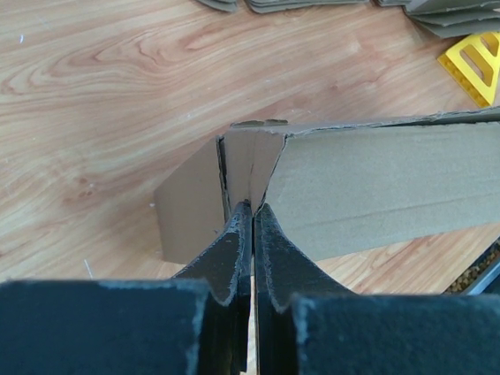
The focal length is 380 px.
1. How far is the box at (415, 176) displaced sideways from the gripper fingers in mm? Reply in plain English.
The left-right offset of the box at (415, 176) with respect to the end effector is 85 mm right.
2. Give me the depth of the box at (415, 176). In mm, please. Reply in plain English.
The camera is separated from the box at (415, 176) by 201 mm.
